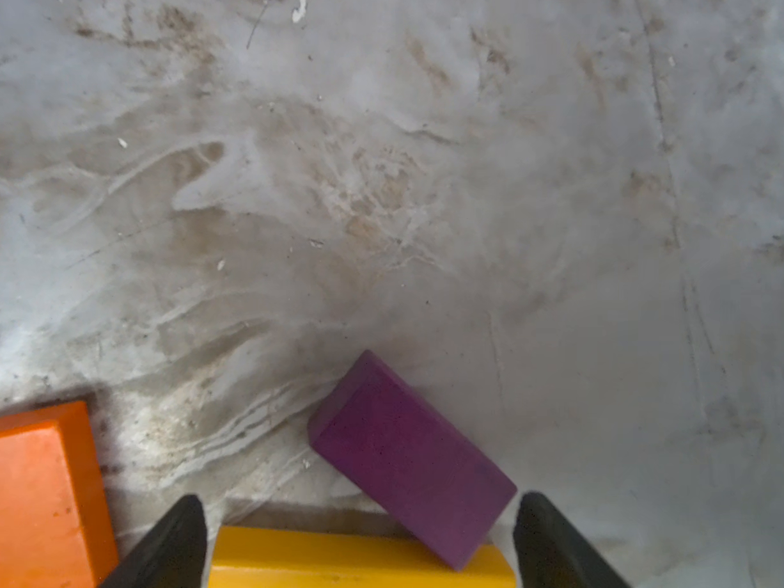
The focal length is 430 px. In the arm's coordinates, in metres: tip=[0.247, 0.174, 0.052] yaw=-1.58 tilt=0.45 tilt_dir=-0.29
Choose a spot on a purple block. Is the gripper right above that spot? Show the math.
Purple block: at (378, 432)
Going straight down, the gripper lands at: (354, 464)
Error right in the image ≈ 0.007 m
Error up in the image ≈ 0.008 m
Image right, in the arm's axes = (cos(yaw), sin(yaw)) = (cos(-1.58), sin(-1.58)) = (-0.009, -1.000)
Image up, in the arm's axes = (-sin(yaw), cos(yaw)) = (1.000, -0.009)
Move = error right × image right + error up × image up = 0.007 × (-0.009, -1.000) + 0.008 × (1.000, -0.009) = (0.008, -0.007) m
Target = tip + move = (0.247, 0.174) + (0.008, -0.007) = (0.255, 0.167) m
Length of the move = √(0.008² + (-0.007)²) = 0.011 m
Lined up (within 0.02 m)? 0.011 < 0.02, so yes
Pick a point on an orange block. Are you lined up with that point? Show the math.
Orange block: at (20, 468)
Going straight down, the gripper lands at: (354, 464)
Error right in the image ≈ -0.083 m
Error up in the image ≈ 0.003 m
Image right, in the arm's axes = (cos(yaw), sin(yaw)) = (cos(-1.58), sin(-1.58)) = (-0.009, -1.000)
Image up, in the arm's axes = (-sin(yaw), cos(yaw)) = (1.000, -0.009)
Move = error right × image right + error up × image up = -0.083 × (-0.009, -1.000) + 0.003 × (1.000, -0.009) = (0.004, 0.083) m
Target = tip + move = (0.247, 0.174) + (0.004, 0.083) = (0.251, 0.257) m
Length of the move = √(0.004² + 0.083²) = 0.083 m
Lined up (within 0.02 m)? 0.083 ≥ 0.02, so no
